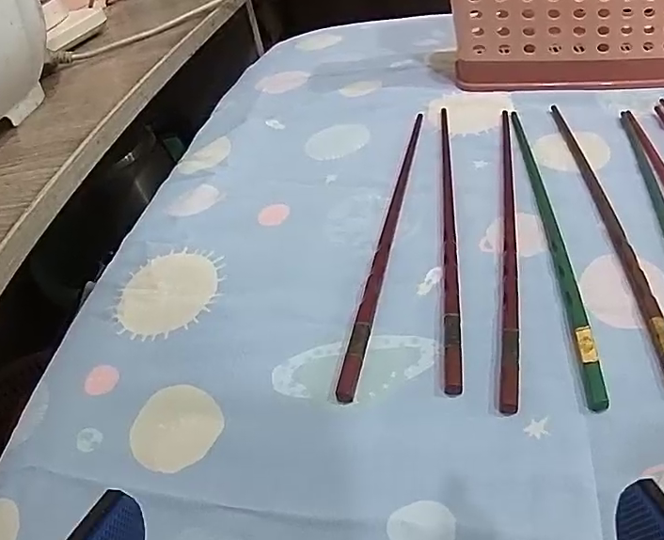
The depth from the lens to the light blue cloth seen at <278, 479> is 0.219 metres.
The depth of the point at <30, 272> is 0.641 metres.
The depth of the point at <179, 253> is 0.342 metres.
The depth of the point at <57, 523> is 0.221 metres.
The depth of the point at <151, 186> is 0.639 metres.
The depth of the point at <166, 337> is 0.293 metres.
